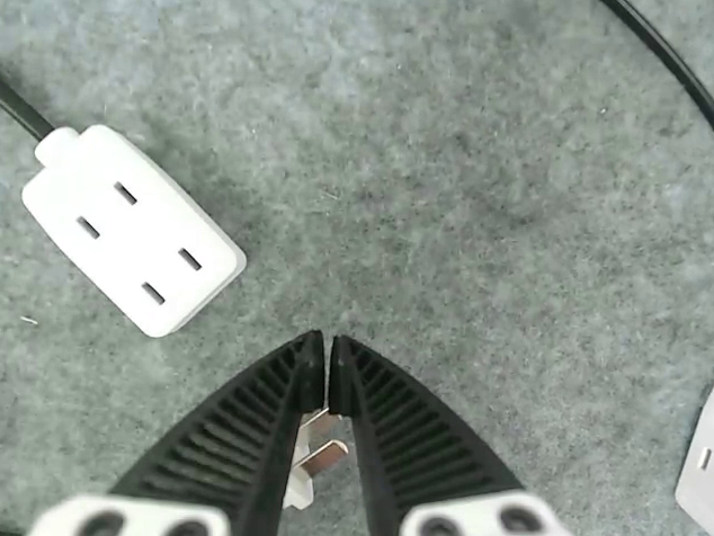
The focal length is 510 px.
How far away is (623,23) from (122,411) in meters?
0.187

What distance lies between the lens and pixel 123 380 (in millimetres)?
143

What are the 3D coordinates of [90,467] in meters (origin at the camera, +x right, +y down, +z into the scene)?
(-0.074, 0.056, 0.143)

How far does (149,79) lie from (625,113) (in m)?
0.140

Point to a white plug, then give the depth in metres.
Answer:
[319, 459], 0.134 metres

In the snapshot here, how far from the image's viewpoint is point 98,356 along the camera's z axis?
14.2 cm

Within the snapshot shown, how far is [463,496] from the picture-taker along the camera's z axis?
8.1 cm

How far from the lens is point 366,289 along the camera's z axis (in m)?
0.150

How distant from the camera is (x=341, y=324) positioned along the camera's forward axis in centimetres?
15.0

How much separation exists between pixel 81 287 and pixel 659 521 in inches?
7.51

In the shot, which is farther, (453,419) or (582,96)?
(582,96)

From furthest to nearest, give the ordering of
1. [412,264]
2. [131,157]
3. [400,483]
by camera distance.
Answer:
[412,264]
[131,157]
[400,483]

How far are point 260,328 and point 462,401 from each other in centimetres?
6.4

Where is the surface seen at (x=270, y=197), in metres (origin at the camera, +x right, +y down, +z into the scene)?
(-0.025, -0.020, 0.146)

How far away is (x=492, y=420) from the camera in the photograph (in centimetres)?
15.7

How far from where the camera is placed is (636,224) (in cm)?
16.0

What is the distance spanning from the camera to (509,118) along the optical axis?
0.153 m
